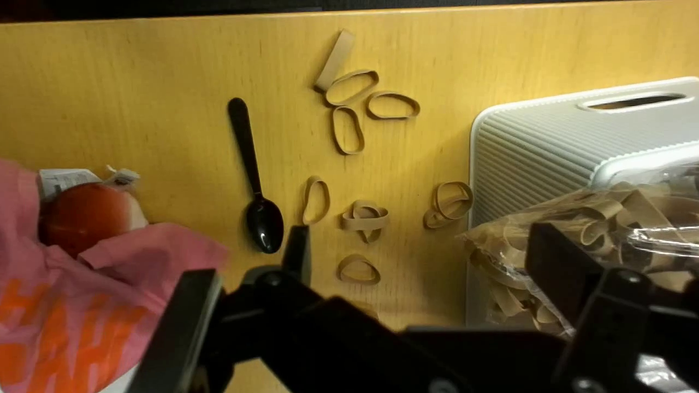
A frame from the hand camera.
camera depth of the spot at pixel (43, 347) - 31 cm.
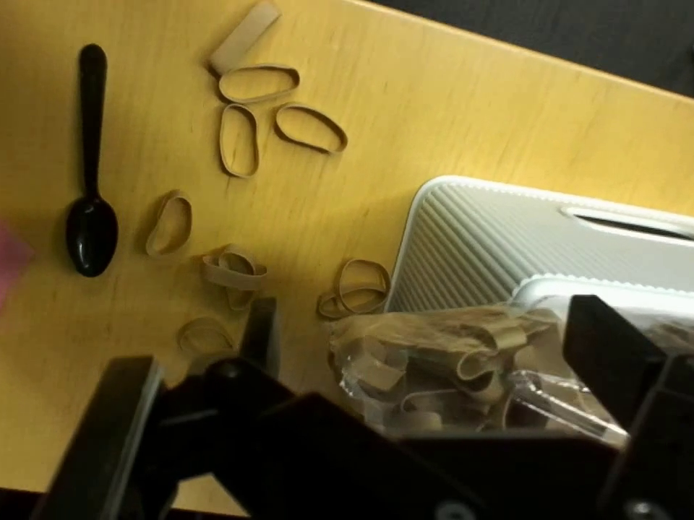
camera depth of the spot at pixel (424, 384) - 25 cm.
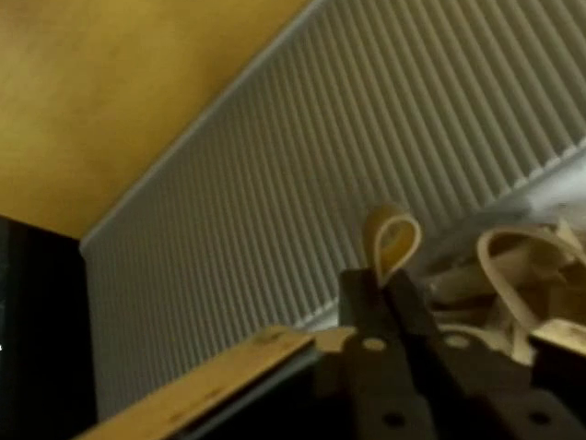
camera depth of the spot at pixel (152, 291) - 39 cm.
